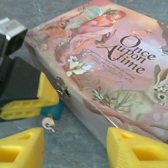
What's the left-right separation from the fingertips to the key seen at 48,123?
=> Maybe 3.2 cm left.
If you want to line up with the padlock seen at 54,110, is it a left or a right move?
=> Left!
how far in front of the tool tip is the padlock seen at 54,110, along the approach
=> Approximately 10.1 cm.
